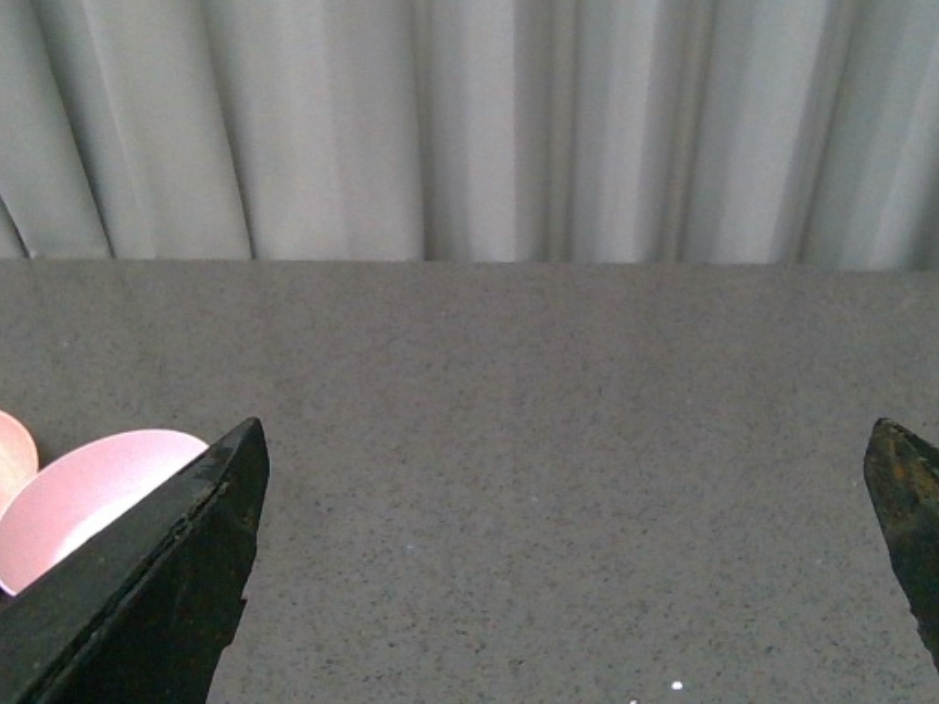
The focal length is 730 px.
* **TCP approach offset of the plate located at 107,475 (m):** 0.245
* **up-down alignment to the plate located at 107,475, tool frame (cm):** down 26.0
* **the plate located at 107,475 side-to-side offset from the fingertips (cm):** left 24.5
